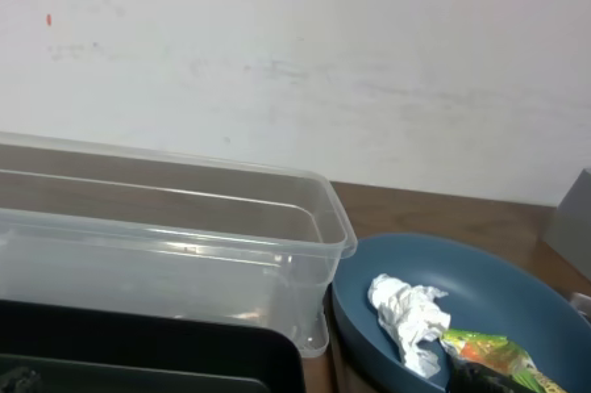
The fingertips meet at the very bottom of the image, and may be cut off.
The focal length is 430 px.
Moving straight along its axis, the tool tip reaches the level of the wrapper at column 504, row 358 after 17.2 cm.
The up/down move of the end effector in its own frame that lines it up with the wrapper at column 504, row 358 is 14.6 cm down.
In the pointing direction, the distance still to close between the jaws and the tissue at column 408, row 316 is 20.3 cm.
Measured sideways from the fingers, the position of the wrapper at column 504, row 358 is 19.3 cm to the right.
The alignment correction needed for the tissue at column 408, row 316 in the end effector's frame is 12.9 cm to the right and 13.0 cm down.
